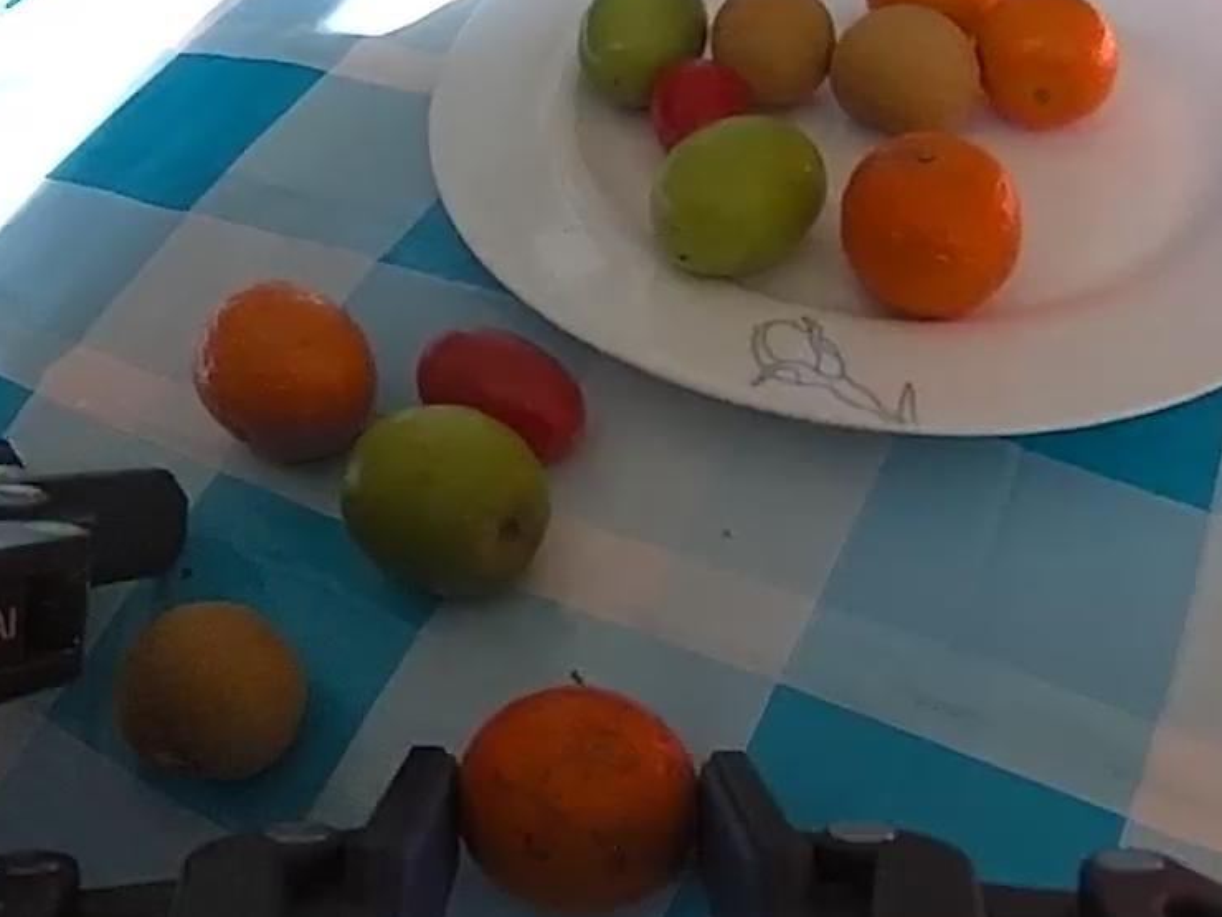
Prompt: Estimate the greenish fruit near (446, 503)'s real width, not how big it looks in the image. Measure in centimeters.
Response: 3.3 cm

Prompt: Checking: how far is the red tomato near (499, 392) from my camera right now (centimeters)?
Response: 20.3 cm

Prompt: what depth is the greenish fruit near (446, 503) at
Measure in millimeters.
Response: 184 mm

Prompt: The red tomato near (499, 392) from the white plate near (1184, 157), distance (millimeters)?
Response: 149 mm

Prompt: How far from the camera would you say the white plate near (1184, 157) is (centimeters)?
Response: 22.5 cm

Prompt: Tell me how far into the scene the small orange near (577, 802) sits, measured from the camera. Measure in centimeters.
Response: 13.1 cm

